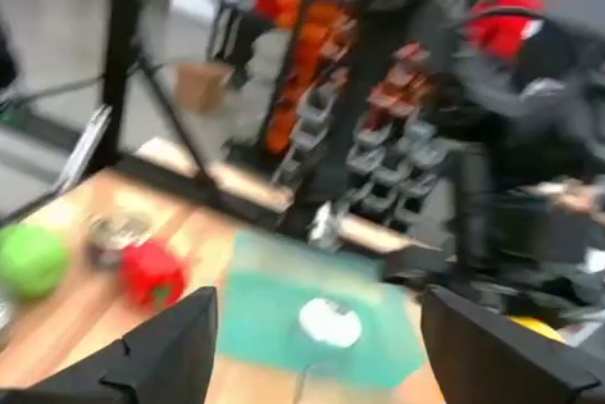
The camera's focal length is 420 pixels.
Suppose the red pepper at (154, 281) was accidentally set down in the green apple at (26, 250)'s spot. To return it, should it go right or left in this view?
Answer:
Right
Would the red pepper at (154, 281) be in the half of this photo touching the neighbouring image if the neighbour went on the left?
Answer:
Yes
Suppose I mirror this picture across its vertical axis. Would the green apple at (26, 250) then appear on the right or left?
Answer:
Right
